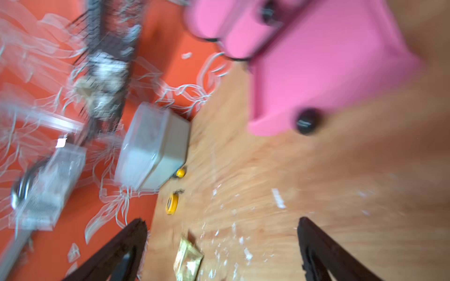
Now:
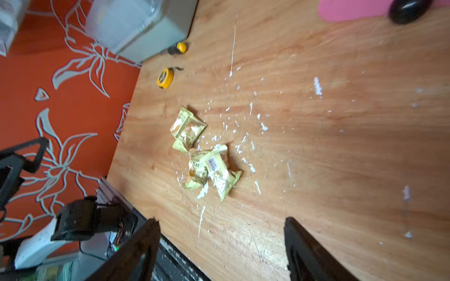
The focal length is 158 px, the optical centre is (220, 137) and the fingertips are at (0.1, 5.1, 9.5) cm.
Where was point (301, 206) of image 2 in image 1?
out of view
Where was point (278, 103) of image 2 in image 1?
[253, 222]
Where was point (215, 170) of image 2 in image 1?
out of view
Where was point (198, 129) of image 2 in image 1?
[194, 265]
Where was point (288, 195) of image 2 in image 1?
out of view
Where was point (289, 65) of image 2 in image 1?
[253, 178]
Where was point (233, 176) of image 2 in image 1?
out of view
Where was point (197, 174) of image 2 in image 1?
out of view
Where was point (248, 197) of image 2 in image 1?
out of view
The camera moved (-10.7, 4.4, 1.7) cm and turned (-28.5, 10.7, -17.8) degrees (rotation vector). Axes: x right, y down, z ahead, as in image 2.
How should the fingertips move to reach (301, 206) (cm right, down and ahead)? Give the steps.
Same point in image 1: out of view, so can't triangulate
Depth by eye ~ 19.3 cm
Right of the camera ~ 10.0 cm
Down from the camera ~ 8.0 cm
Offset = (right, down, depth) - fingertips = (10.0, 8.0, 19.3) - (0.1, 5.1, 9.5) = (9.9, 2.9, 9.8) cm
Between the fingers? no
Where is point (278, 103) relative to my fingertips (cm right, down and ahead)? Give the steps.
Same point in image 1: (253, 222)
Lens distortion: small
Corrected for the turn = (253, 222) rotated by (28.5, -10.7, 17.8) degrees = (208, 138)
Disparity in x = 208 - 278 = -70 px
Pixels from centre = 208 - 220 = -12 px
Depth = (focal length * move right - pixels from centre * move ahead) / disparity = (158 * (-10.7) - (-12) * 1.7) / (-70) = (-1690.6 - (-20.4)) / (-70) = -1670.2 / (-70) = 23.9 cm
Right of the camera ~ 8.8 cm
Down from the camera ~ -4.7 cm
Offset = (right, down, depth) - fingertips = (8.8, -4.7, 23.9) - (0.1, 5.1, 9.5) = (8.7, -9.8, 14.4) cm
Between the fingers? no
